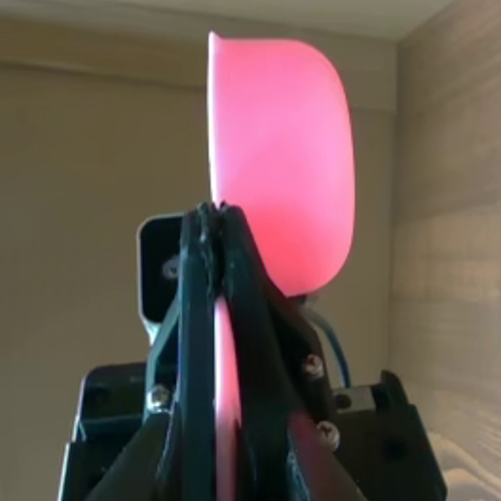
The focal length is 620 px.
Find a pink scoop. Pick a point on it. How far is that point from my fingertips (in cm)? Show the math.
Where the fingertips would meet: pixel (227, 441), depth ~ 9.5 cm
Pink scoop: pixel (279, 111), depth ~ 14.2 cm
Ahead = object depth - fingertip depth = 14.2 - 9.5 = 4.7 cm
Right of the fingertips ~ 1.2 cm
Down from the fingertips ~ -5.9 cm
Total distance = sqrt(ahead**2 + right**2 + down**2) = sqrt(4.7**2 + 1.2**2 + (-5.9)**2) = 7.6 cm
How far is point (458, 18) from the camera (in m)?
0.78
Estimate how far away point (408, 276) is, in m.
0.86
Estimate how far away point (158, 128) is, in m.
0.87
